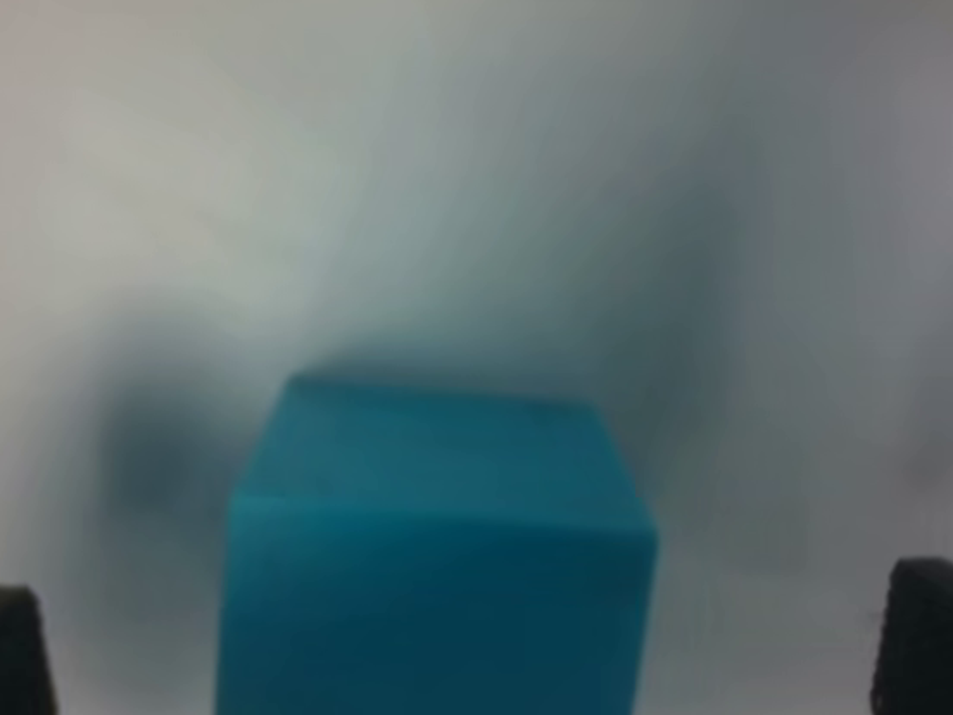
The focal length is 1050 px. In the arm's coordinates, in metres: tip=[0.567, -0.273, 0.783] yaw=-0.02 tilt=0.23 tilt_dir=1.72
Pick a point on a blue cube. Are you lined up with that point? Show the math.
Blue cube: pixel (442, 553)
Spot straight below the gripper: (439, 622)
Offset right in the picture ≈ 0.001 m
Offset up in the picture ≈ 0.013 m
Picture right, in the arm's axes = (cos(yaw), sin(yaw)) = (cos(-0.02), sin(-0.02)) = (1.000, -0.020)
Picture up, in the arm's axes = (-sin(yaw), cos(yaw)) = (0.020, 1.000)
Move = offset right · picture right + offset up · picture up = 0.001 · (1.000, -0.020) + 0.013 · (0.020, 1.000) = (0.001, 0.013) m
Target = tip + move = (0.567, -0.273) + (0.001, 0.013) = (0.568, -0.260) m
Length of the move = √(0.001² + 0.013²) = 0.013 m
Lined up (within 0.02 m)? 0.013 < 0.02, so yes
